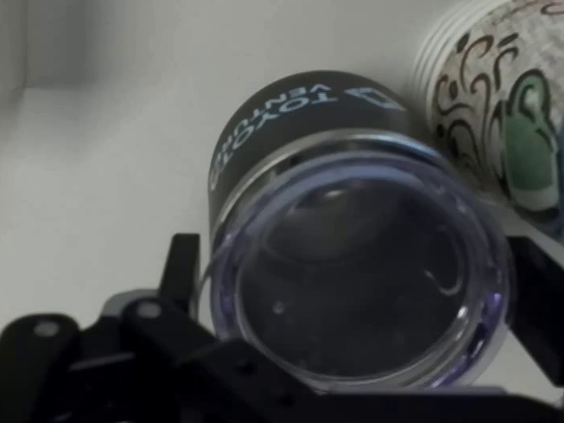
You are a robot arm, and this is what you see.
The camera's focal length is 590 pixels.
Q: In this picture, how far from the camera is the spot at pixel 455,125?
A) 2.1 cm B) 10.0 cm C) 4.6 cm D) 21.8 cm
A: D
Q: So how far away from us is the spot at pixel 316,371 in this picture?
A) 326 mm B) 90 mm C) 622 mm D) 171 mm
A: D
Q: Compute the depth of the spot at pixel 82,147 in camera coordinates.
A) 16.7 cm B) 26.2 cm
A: B
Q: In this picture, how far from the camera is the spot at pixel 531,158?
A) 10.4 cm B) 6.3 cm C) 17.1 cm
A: C
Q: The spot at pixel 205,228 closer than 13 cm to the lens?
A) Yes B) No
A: B
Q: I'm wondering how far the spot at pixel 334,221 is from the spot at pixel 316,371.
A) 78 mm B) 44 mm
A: B
